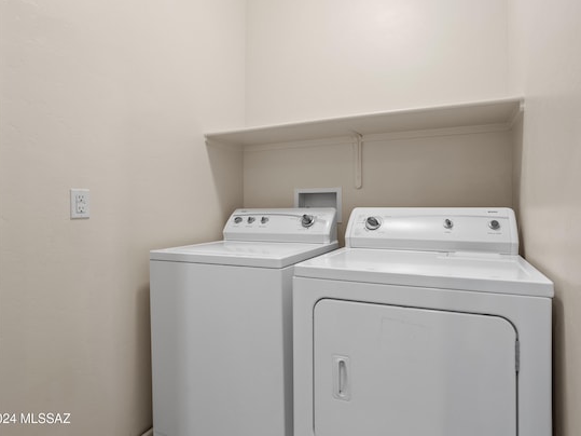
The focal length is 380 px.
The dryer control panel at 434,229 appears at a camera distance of 1.60 meters.
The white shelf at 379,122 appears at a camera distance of 1.76 meters.
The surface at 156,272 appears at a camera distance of 1.52 meters.
